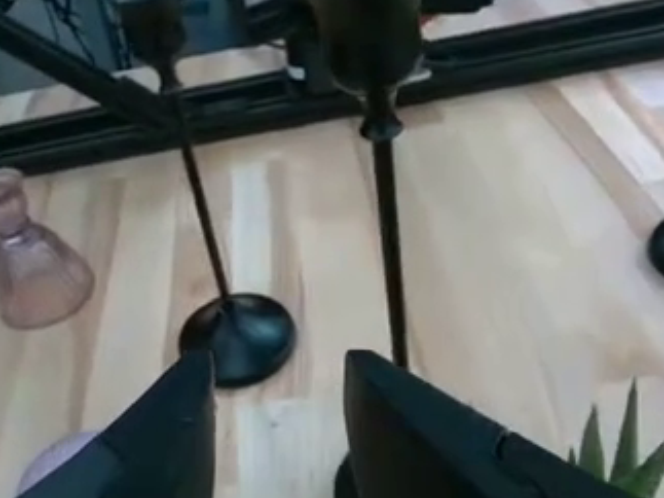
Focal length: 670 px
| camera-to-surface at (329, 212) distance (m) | 0.470 |
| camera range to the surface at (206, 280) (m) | 0.429 |
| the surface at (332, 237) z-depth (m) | 0.450 |
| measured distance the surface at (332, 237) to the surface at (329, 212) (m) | 0.027 |
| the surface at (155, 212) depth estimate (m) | 0.493 |
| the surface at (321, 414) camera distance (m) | 0.342 |
